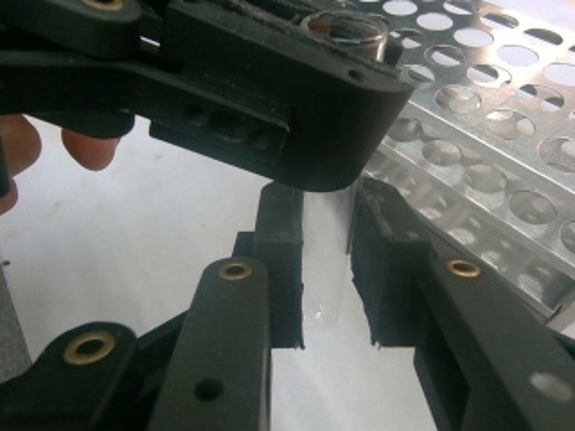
(1) Is the surface at <309, 96> out past 29 millimetres from the camera? Answer yes or no.
Solution: Yes.
(2) Range to the surface at <205, 295>?
Solution: ~67 millimetres.
(3) Estimate the distance between the camera and the surface at <439, 167>.
Solution: ~180 millimetres.
(4) What distance separates the surface at <329, 236> from the camera?
Solution: ~92 millimetres.
(5) Quick one: the surface at <26, 218> nearer the lens than the surface at <406, 180>? Answer yes or no.
Solution: No.
(6) I'd like to know the distance between the surface at <26, 218> and the surface at <439, 167>.
Solution: ~236 millimetres.
(7) How far into the scene is the surface at <435, 370>, counting from the camera?
Solution: ~73 millimetres.
